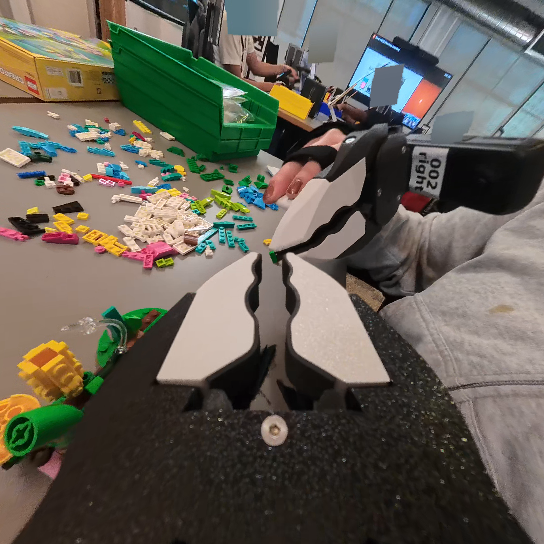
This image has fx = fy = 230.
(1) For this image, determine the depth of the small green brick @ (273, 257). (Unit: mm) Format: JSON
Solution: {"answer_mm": 148}
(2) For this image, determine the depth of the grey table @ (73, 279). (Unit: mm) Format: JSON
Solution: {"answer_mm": 196}
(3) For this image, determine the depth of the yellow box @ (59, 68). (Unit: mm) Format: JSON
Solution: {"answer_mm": 387}
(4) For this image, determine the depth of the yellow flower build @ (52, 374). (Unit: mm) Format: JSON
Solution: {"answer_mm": 104}
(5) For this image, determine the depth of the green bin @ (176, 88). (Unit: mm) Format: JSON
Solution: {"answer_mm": 417}
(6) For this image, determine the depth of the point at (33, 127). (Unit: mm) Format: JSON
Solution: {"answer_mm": 327}
